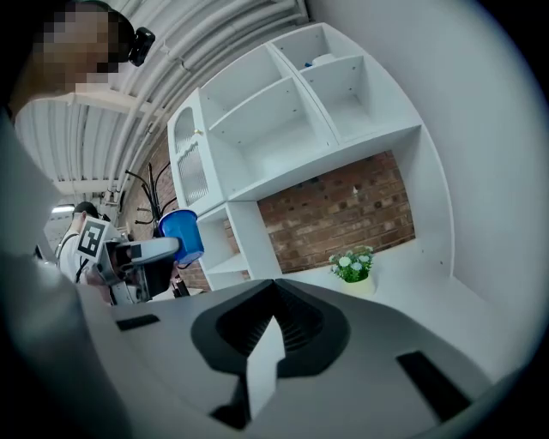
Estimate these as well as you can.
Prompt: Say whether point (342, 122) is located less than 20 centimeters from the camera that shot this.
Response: No

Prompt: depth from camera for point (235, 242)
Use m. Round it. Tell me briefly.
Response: Point (235, 242) has a depth from the camera of 0.84 meters.

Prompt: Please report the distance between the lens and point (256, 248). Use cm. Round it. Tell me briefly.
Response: The distance between the lens and point (256, 248) is 53 centimeters.

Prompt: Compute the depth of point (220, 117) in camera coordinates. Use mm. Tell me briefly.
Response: Point (220, 117) sits 567 millimeters from the camera.

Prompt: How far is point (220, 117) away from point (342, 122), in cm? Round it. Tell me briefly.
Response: The distance of point (220, 117) from point (342, 122) is about 62 centimeters.

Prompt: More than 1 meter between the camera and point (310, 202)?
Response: No

